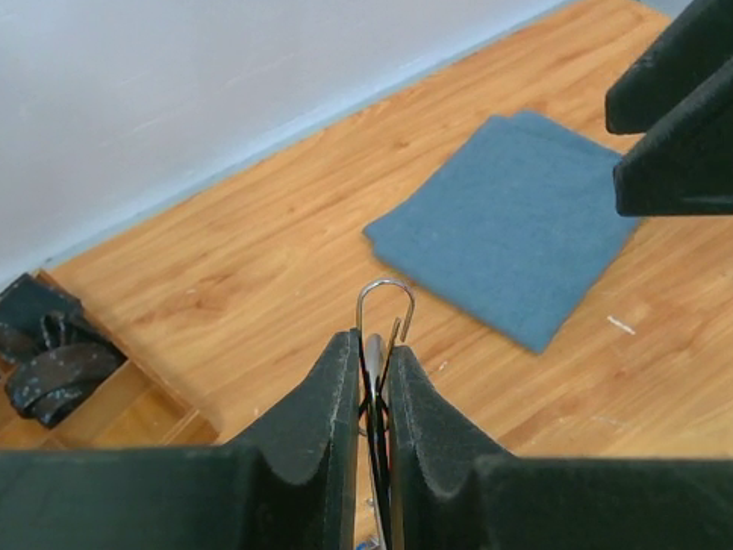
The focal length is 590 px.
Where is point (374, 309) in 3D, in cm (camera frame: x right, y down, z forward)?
(0.8, 3.3, 55.5)

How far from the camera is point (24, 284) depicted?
0.533 metres

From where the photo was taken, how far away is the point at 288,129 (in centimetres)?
73.1

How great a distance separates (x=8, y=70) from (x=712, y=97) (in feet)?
1.998

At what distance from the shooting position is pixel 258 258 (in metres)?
0.616

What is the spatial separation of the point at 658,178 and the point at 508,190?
19.30 inches

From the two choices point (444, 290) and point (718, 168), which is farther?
point (444, 290)

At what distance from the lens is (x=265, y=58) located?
665 millimetres

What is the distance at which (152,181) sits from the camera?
0.692 meters

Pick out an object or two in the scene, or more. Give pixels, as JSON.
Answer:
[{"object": "ring", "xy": [364, 308]}]

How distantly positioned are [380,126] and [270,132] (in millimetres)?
135

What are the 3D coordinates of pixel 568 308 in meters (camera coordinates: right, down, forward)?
(0.173, 0.029, 0.503)

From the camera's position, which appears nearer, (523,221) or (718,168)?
(718,168)

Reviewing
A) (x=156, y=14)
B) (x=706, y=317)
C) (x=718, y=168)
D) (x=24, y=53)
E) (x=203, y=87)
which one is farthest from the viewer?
(x=203, y=87)

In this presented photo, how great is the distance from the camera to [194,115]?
666 mm

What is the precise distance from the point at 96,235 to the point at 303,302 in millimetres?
285

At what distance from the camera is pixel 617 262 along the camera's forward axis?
54.0 cm

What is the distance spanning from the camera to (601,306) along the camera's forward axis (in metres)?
0.515
